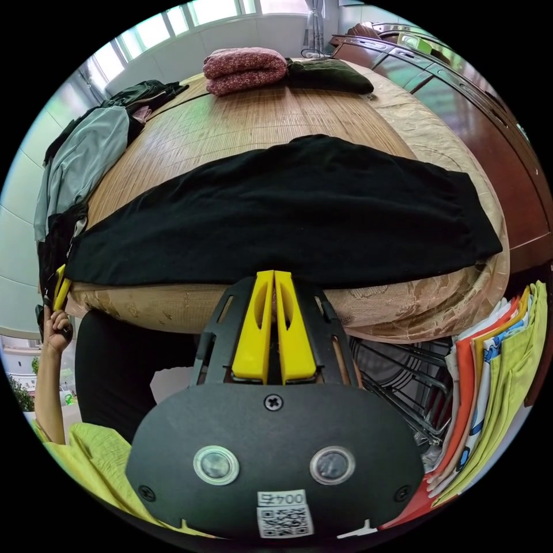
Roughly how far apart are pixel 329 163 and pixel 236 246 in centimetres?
20.5

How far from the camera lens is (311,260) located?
19.5cm

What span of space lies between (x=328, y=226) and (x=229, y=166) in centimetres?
19.6

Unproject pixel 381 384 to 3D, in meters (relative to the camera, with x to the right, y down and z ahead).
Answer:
(0.601, 0.604, 0.707)

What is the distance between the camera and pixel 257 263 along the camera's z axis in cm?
19.6

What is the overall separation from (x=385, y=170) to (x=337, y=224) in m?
0.173

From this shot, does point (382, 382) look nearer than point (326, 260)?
No

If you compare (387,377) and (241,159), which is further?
(387,377)

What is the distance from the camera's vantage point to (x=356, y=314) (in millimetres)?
216

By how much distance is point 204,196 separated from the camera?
22.7cm

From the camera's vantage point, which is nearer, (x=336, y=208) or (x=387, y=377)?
(x=336, y=208)

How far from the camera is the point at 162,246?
21.1cm

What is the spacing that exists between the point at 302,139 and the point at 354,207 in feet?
0.547

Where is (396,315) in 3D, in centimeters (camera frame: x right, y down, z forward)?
(19.6, 5.7, 22.1)

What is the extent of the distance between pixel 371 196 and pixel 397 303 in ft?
0.552

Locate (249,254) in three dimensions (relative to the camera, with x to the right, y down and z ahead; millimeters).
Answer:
(-37, -33, 199)

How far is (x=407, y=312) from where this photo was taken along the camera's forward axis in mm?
218

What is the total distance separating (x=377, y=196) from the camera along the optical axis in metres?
0.204

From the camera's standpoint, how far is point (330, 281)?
0.191 metres

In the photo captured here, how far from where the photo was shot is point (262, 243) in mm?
201

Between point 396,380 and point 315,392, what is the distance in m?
1.086

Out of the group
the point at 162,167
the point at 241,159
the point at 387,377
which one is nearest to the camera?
the point at 241,159

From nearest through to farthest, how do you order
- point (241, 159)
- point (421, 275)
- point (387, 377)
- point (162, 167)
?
point (421, 275), point (241, 159), point (162, 167), point (387, 377)
